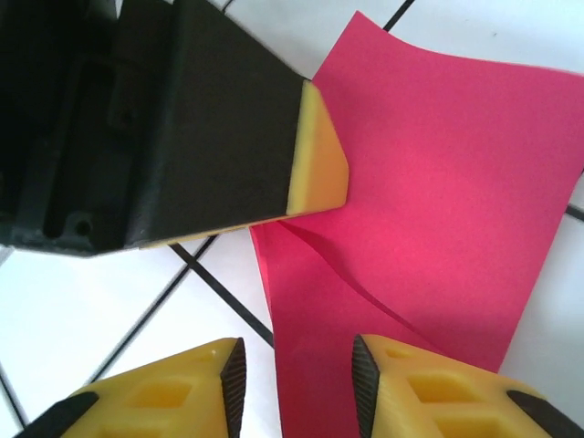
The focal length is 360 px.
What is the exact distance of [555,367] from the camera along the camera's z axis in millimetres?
108

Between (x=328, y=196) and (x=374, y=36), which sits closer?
(x=328, y=196)

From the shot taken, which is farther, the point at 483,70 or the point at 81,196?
the point at 483,70

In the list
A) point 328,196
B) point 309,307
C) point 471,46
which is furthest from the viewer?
point 471,46

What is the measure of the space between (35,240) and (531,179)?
145 mm

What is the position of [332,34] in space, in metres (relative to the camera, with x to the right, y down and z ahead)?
(0.021, -0.095, 0.181)

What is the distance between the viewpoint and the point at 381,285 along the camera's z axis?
0.419 feet

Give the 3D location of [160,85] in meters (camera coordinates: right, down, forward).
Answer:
(-0.030, -0.031, 0.081)

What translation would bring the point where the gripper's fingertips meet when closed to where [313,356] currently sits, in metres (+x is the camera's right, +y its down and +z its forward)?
(0.006, 0.013, 0.035)

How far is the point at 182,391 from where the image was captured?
7.0cm

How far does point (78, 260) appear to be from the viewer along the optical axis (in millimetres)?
179

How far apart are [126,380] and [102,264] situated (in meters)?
0.121

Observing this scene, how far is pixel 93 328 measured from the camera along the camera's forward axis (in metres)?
0.162

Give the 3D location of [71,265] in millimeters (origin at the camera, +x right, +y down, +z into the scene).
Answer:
(-110, 21, 179)

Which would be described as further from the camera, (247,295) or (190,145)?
(247,295)

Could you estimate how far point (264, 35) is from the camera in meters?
0.196

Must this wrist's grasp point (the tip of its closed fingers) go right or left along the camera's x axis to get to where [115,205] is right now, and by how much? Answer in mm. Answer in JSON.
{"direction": "left", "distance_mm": 41}

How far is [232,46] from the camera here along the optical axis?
0.084 meters

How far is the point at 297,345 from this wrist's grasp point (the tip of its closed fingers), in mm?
39

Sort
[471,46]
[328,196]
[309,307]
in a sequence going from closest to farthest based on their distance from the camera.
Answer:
[328,196]
[309,307]
[471,46]

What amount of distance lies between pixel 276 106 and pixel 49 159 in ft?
0.165

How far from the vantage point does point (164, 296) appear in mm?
157

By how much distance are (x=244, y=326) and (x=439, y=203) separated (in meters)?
0.087

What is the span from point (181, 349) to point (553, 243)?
14.2cm

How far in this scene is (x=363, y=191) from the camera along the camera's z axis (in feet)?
0.460

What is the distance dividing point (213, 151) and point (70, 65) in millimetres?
33

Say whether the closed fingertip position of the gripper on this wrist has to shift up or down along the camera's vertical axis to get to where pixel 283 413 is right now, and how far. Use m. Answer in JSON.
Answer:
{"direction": "down", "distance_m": 0.032}
